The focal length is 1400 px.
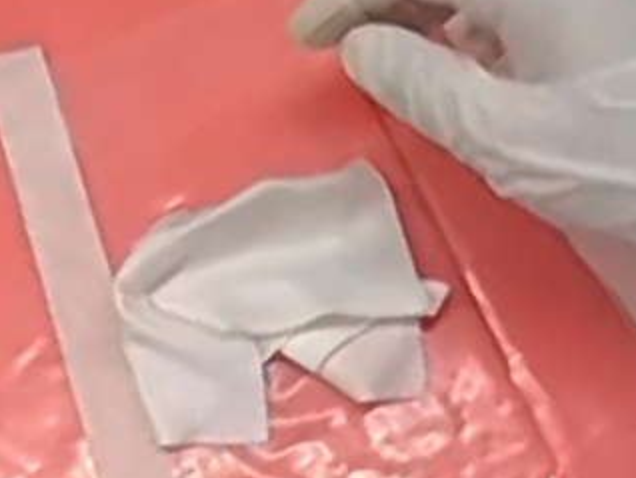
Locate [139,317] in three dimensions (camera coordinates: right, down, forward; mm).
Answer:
(-50, 22, 390)

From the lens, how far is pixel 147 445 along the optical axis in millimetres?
388

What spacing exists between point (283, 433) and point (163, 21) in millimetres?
139

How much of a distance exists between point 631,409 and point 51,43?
20.7 cm

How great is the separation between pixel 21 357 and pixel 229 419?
0.062 metres

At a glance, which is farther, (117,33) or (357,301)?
(117,33)

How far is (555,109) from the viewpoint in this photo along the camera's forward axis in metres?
0.328

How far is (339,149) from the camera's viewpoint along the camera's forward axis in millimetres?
420

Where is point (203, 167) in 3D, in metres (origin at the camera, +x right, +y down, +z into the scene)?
(-0.035, -0.022, 0.422)

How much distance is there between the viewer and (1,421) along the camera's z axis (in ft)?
1.279

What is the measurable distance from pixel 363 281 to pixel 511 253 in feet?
0.150

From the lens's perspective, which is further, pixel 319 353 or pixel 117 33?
pixel 117 33

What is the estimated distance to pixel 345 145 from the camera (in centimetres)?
42.0

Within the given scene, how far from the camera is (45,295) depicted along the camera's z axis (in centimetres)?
40.4

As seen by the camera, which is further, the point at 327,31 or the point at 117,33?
the point at 117,33

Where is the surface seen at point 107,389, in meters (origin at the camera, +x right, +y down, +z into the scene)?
(-0.059, 0.042, 0.394)

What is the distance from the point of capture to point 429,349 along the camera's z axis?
0.399 metres

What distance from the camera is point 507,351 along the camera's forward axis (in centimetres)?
40.4

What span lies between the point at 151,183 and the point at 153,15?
0.058m

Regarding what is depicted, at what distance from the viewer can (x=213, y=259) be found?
40.5 cm

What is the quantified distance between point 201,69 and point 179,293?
0.256 feet
